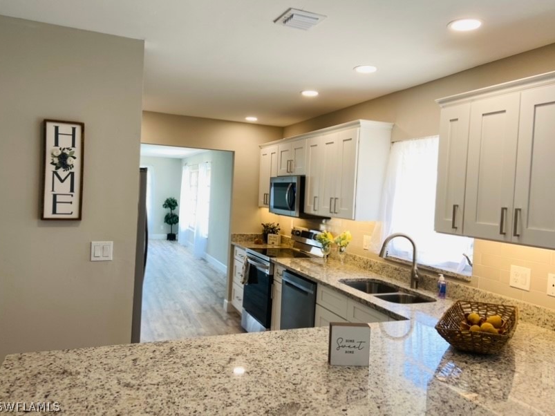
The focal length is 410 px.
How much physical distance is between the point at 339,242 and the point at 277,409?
2.61 metres

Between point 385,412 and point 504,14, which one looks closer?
point 385,412

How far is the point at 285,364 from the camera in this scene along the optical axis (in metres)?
1.48

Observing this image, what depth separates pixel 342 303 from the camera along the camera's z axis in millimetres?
2903

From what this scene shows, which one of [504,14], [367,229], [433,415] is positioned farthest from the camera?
[367,229]

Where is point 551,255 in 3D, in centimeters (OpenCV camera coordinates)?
(150, 26, 221)

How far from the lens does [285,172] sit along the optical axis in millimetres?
4574

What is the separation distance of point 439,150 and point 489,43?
64cm

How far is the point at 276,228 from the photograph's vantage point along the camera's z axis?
5.22 metres

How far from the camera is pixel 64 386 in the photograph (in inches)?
49.0

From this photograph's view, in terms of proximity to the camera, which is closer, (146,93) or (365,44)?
(365,44)

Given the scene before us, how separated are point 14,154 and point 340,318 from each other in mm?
2301

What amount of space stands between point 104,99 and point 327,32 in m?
1.38

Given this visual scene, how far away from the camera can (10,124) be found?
2270 millimetres

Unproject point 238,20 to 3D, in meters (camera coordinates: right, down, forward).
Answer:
(-0.21, -1.00, 2.17)

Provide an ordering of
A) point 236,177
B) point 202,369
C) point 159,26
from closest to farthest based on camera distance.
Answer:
1. point 202,369
2. point 159,26
3. point 236,177

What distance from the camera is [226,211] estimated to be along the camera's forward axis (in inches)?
294

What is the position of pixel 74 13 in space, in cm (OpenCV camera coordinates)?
(-108, -103, 216)

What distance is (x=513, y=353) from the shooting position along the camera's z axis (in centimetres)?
177

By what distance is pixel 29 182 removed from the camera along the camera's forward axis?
2304 millimetres

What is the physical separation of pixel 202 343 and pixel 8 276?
137 centimetres

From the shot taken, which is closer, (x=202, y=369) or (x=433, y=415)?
(x=433, y=415)

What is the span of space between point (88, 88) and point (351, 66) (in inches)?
67.1
